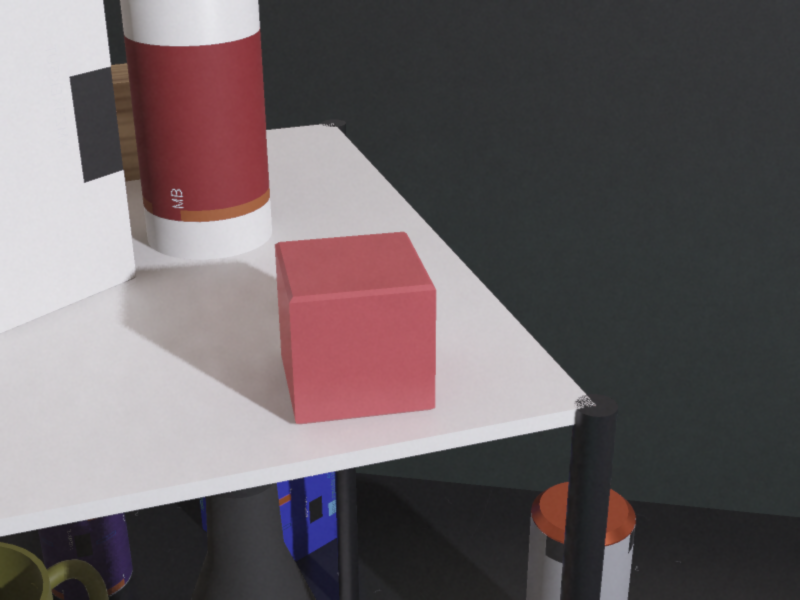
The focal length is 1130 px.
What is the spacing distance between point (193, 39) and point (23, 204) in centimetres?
8.0

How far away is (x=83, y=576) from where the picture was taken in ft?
1.971

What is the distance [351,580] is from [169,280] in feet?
1.125

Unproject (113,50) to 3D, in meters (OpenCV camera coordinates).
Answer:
(-0.271, -0.236, 1.067)

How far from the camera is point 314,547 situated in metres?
0.754

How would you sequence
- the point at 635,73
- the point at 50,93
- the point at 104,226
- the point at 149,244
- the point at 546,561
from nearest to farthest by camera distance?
the point at 50,93 < the point at 104,226 < the point at 149,244 < the point at 546,561 < the point at 635,73

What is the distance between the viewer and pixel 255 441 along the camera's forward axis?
0.311 metres

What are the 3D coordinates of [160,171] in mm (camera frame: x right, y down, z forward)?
(-87, -46, 408)

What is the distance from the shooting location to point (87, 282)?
0.389 metres

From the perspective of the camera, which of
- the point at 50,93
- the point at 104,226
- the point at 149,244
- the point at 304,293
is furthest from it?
the point at 149,244

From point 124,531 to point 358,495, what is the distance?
0.175 m

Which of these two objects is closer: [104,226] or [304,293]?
[304,293]

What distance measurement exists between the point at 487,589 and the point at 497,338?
0.398 metres

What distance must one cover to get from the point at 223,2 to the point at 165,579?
0.457 m

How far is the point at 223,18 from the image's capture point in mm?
385

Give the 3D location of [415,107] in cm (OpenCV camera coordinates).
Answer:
(1.4, -17.7, 103.9)

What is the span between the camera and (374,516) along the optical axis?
2.590 feet

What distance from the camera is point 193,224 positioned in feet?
1.358

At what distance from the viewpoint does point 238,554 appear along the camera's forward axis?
0.456m

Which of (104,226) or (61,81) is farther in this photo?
(104,226)

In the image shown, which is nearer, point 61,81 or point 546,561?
point 61,81

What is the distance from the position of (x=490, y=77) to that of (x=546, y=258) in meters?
0.184

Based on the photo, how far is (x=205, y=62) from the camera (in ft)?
1.275
